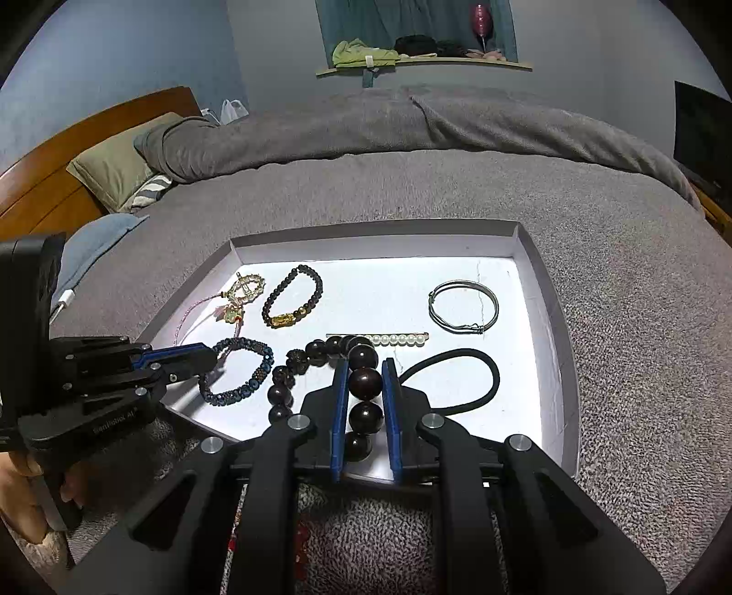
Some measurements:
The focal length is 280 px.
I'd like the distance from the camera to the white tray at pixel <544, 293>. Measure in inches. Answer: About 5.9 in.
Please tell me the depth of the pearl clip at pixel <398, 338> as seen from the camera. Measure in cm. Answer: About 17.8 cm.
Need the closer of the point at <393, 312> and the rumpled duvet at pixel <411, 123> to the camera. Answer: The point at <393, 312>.
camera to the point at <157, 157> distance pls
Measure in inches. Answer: About 30.7 in.
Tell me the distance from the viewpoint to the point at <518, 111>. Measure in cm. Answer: About 45.2 cm.
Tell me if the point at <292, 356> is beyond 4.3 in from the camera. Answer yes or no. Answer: Yes.
